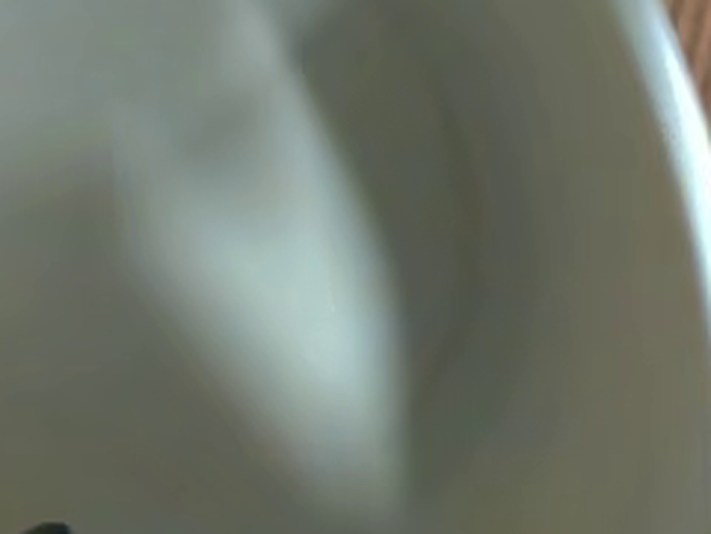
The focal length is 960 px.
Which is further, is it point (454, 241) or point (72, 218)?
point (72, 218)

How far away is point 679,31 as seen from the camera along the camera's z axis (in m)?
0.108

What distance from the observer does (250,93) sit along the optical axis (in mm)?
133

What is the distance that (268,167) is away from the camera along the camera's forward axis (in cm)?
13.7

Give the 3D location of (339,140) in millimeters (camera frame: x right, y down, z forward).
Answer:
(-2, -17, 131)

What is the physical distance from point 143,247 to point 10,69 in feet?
0.105

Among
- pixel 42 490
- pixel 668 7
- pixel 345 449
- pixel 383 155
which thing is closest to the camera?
pixel 668 7

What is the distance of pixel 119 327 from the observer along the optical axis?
6.17 inches

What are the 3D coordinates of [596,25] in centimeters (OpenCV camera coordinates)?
(2.9, -2.9, 11.1)

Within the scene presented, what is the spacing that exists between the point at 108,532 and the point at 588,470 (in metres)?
0.085

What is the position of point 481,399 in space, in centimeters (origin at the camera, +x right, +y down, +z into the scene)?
(1.8, 1.9, 13.6)

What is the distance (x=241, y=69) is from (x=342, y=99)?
1.5 centimetres

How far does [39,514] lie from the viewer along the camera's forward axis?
0.174 m

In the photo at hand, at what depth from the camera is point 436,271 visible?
0.434 ft

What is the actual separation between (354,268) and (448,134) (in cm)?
2.5

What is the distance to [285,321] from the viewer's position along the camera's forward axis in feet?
0.477

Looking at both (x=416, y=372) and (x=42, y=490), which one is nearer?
(x=416, y=372)

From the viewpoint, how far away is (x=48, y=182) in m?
0.152

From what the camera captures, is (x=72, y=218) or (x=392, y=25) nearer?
(x=392, y=25)

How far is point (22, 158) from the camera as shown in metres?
0.152

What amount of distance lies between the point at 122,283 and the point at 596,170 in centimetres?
7.6

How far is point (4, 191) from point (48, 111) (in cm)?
1.7

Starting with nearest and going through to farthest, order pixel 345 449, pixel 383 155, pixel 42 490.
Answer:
pixel 383 155 → pixel 345 449 → pixel 42 490
